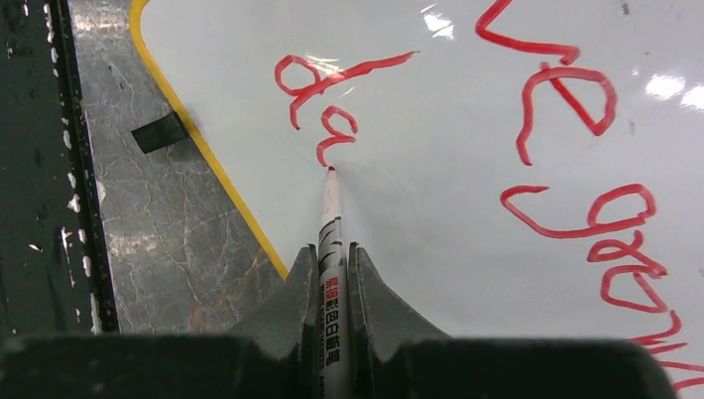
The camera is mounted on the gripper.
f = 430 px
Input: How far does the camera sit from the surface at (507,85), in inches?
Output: 6.3 in, roughly.
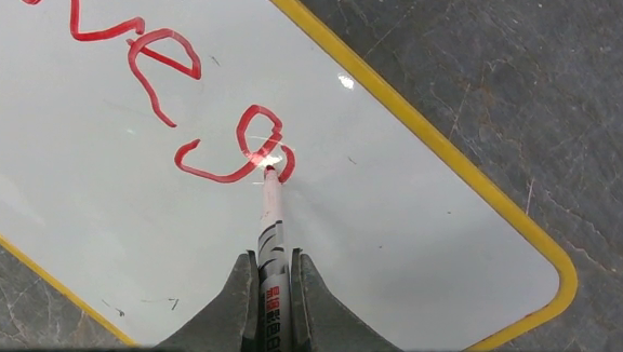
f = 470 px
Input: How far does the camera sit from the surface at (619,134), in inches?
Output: 15.6 in, roughly.
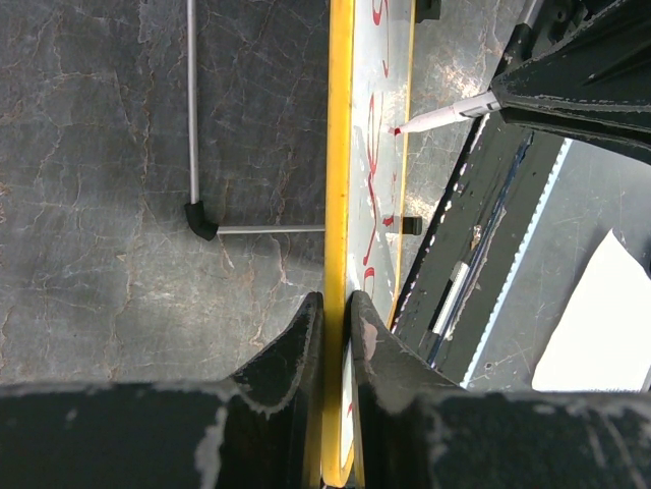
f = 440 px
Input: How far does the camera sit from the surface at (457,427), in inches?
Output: 1.3 in, roughly.
